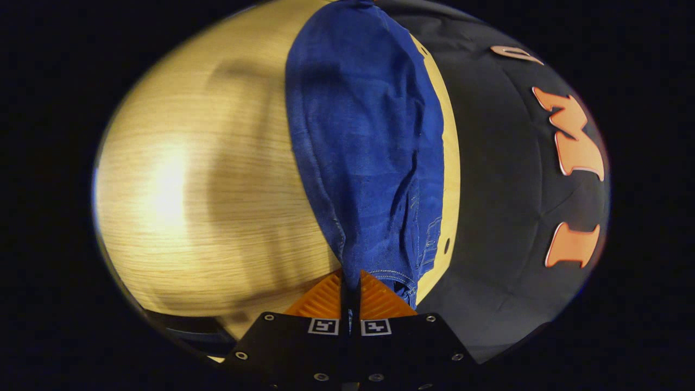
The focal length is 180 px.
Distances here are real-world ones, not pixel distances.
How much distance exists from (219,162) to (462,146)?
641 millimetres

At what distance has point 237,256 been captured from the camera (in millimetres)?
83

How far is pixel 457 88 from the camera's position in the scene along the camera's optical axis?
0.431 meters

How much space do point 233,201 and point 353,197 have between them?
8.2 cm

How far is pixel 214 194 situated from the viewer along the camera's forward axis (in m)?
0.073

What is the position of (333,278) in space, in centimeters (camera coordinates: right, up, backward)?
(-1.1, -6.7, -11.8)

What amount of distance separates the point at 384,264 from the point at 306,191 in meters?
0.106

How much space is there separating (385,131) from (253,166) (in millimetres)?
122

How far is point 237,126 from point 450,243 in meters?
0.596

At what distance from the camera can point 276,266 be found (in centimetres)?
10.0

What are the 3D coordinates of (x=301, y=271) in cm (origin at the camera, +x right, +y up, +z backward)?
(-3.4, -5.9, -11.3)

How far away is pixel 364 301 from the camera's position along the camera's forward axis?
90 millimetres

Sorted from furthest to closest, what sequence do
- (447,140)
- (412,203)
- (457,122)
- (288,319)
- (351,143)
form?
1. (457,122)
2. (447,140)
3. (412,203)
4. (351,143)
5. (288,319)

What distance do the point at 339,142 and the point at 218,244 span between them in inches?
4.30

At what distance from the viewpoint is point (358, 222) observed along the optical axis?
0.132 meters

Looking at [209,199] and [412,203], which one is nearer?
[209,199]

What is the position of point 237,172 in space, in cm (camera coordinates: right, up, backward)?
(-6.1, 1.7, -8.1)

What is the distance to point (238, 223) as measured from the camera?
0.084 meters

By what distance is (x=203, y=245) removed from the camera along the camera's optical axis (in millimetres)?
68

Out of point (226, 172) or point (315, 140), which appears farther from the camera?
point (315, 140)

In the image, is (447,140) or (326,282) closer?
(326,282)

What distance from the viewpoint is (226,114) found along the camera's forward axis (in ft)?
0.229

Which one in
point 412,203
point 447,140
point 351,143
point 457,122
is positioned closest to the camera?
point 351,143
